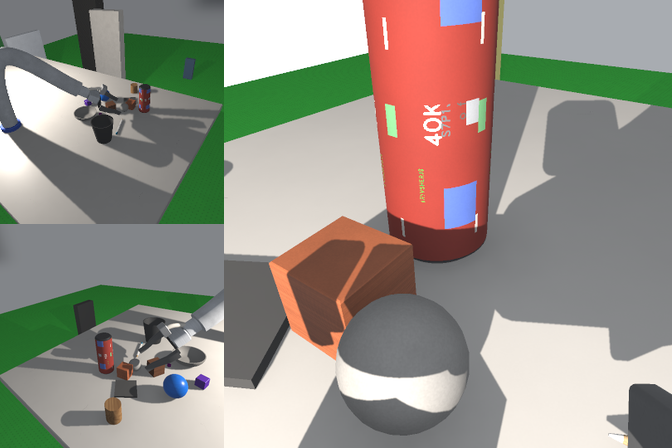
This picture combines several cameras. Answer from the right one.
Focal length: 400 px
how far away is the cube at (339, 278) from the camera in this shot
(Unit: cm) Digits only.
13.5

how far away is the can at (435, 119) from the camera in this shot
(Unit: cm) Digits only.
15.5

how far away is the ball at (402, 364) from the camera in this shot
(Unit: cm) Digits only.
10.7

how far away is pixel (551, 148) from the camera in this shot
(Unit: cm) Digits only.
31.7

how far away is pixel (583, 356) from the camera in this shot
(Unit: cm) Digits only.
15.5

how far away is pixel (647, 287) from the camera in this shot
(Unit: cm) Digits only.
18.6

